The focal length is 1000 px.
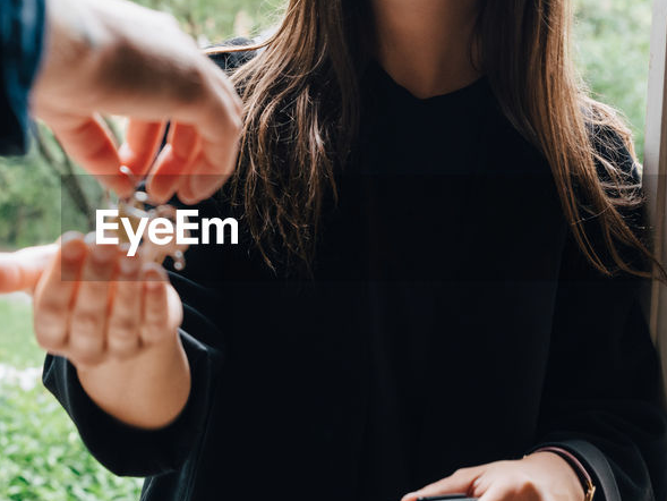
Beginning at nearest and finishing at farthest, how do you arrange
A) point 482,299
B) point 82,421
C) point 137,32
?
1. point 137,32
2. point 82,421
3. point 482,299

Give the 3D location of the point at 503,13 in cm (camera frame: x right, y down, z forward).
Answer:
(22, -32, 134)

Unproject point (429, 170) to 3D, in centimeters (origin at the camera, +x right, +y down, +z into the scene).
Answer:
(12, -10, 127)

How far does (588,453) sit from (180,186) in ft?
2.10

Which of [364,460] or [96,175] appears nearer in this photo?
[96,175]

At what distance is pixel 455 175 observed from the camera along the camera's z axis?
4.20 ft

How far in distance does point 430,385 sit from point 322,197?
0.26 meters

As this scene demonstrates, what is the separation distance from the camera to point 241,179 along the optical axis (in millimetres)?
1218

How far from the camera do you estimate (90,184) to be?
557 centimetres

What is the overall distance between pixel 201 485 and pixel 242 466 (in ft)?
0.18

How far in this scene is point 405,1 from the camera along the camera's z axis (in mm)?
1329

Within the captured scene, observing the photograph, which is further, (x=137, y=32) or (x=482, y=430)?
(x=482, y=430)

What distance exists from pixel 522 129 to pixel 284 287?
37cm

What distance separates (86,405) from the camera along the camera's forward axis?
1041mm

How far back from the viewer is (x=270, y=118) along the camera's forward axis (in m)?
1.25

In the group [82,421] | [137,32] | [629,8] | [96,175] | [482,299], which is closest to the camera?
[137,32]

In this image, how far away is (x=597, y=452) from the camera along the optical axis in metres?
1.14

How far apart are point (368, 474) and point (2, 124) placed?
793mm

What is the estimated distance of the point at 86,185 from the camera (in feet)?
18.0

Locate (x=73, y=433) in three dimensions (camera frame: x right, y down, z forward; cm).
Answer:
(-99, 69, 377)

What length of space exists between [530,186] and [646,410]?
0.30 m

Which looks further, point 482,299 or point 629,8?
point 629,8

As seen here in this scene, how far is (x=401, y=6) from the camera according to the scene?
52.5 inches
